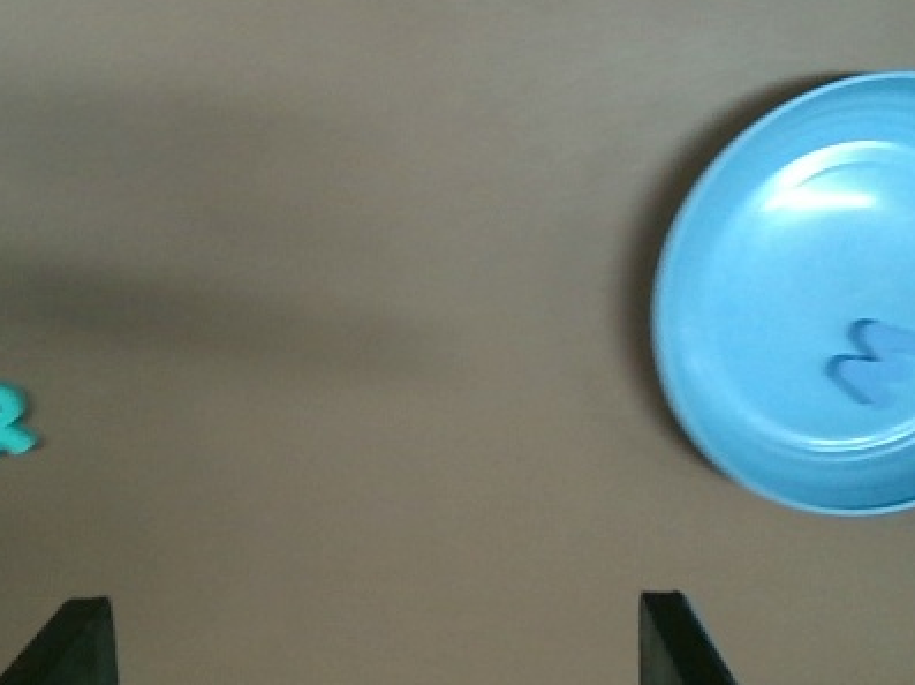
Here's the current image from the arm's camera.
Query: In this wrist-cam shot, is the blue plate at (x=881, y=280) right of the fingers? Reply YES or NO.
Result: YES
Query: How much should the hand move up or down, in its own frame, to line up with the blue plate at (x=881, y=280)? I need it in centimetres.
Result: Up: 3.3 cm
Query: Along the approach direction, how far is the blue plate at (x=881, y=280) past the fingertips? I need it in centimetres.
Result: About 24.2 cm
